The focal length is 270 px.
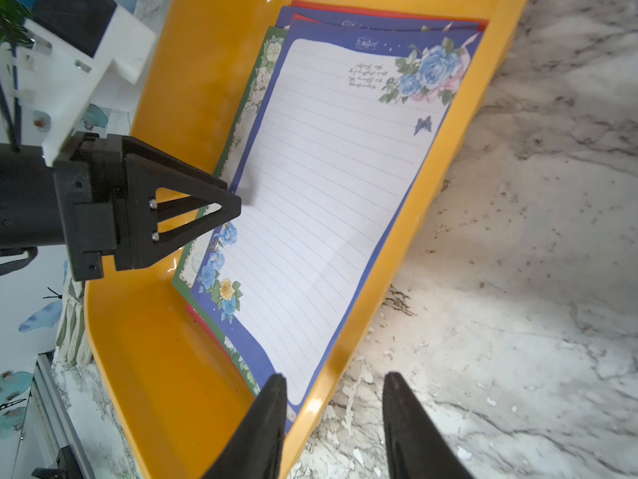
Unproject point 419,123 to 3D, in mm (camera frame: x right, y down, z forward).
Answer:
(60, -64, 157)

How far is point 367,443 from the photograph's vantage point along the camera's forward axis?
0.17m

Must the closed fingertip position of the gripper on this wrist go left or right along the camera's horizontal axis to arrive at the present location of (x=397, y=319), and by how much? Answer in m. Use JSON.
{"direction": "right", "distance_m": 0.046}

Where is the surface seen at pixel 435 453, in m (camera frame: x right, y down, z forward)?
(0.027, 0.046, 0.061)

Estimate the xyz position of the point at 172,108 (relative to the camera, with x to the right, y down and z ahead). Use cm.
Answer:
(-12.1, -10.1, 22.5)

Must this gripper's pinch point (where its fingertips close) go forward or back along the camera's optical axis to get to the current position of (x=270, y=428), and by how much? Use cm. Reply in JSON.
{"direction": "back", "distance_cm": 2.0}

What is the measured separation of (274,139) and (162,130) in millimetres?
93

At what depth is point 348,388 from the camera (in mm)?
182

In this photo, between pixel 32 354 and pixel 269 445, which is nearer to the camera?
pixel 269 445

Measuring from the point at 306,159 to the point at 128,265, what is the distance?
0.437 ft

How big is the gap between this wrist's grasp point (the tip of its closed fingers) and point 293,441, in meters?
0.04

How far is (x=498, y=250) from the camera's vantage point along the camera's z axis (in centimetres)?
14.3

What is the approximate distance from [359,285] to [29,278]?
0.62 metres

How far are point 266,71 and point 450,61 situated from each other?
154mm

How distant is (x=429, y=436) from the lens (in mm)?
66

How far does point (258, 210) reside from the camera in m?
0.22

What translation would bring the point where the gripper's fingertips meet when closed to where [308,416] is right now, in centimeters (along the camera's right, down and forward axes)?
(-0.8, 2.0, 1.9)

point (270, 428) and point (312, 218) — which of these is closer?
point (270, 428)

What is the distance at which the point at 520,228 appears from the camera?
0.14 metres

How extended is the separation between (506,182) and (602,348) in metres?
0.08

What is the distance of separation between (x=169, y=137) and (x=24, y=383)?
618mm

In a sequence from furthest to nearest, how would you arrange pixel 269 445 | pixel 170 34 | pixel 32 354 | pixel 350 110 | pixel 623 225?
1. pixel 32 354
2. pixel 170 34
3. pixel 350 110
4. pixel 623 225
5. pixel 269 445

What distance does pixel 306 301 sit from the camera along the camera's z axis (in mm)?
192

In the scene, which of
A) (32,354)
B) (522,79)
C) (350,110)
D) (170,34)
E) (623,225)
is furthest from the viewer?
(32,354)

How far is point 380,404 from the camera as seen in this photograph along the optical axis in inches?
6.70

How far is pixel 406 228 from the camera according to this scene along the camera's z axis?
99 mm
